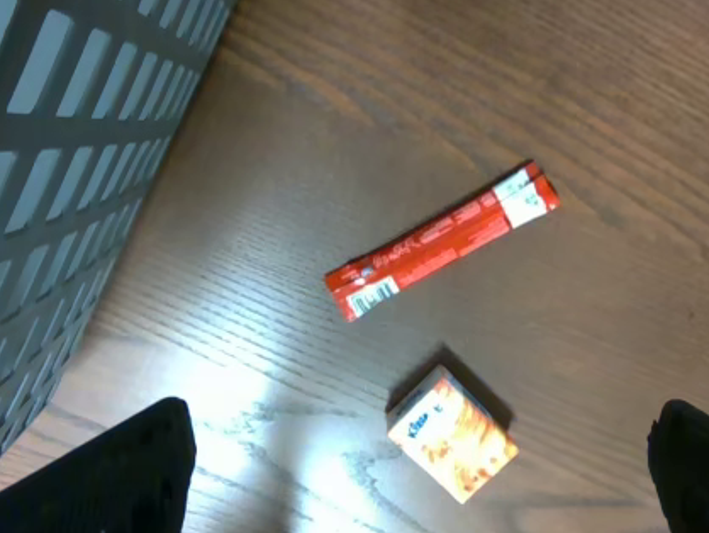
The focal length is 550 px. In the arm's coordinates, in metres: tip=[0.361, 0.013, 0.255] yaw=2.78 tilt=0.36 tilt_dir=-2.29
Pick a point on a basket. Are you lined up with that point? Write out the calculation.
Basket: at (24, 184)
Where the gripper would land: (361, 236)
Offset right in the image ≈ -0.098 m
Offset up in the image ≈ 0.040 m
Image right, in the arm's axes = (cos(yaw), sin(yaw)) = (cos(2.78), sin(2.78)) = (-0.935, 0.354)
Image up, in the arm's axes = (-sin(yaw), cos(yaw)) = (-0.354, -0.935)
Move = offset right * image right + offset up * image up = -0.098 * (-0.935, 0.354) + 0.040 * (-0.354, -0.935) = (0.077, -0.072) m
Goal = tip + move = (0.361, 0.013) + (0.077, -0.072) = (0.438, -0.059) m
Distance to move = sqrt(0.077^2 + (-0.072)^2) = 0.105 m
Lined up (within 0.02 m)? 0.105 >= 0.02, so no
